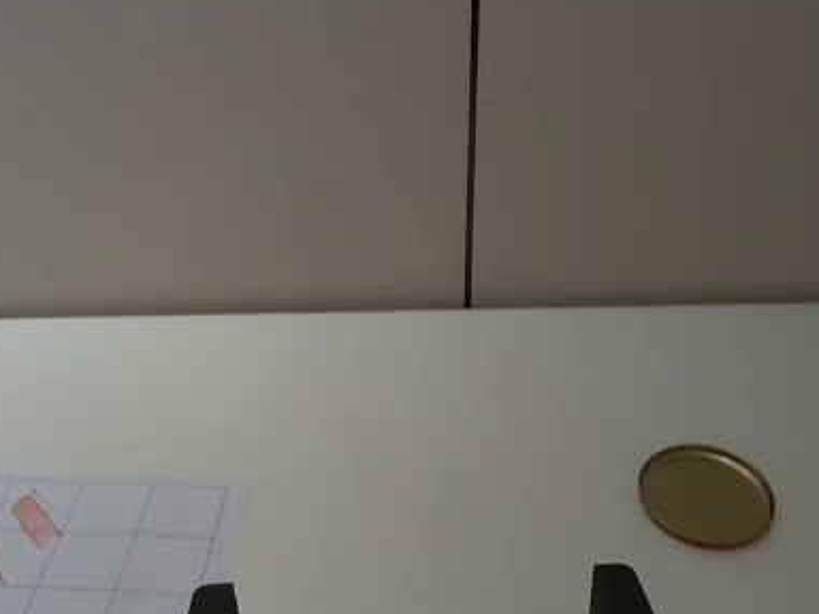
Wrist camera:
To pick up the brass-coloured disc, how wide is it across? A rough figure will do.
6 centimeters
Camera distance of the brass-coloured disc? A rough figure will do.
40 centimeters
